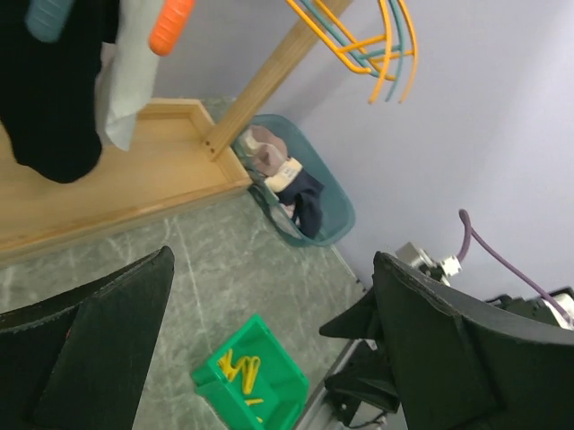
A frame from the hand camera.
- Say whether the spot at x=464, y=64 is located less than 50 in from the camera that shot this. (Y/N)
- Y.
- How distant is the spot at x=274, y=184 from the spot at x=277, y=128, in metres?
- 0.224 m.
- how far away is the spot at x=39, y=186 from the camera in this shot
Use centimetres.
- 51.6 cm.
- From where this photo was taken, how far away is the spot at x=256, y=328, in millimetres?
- 561 mm.
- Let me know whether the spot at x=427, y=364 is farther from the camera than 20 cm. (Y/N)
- N.
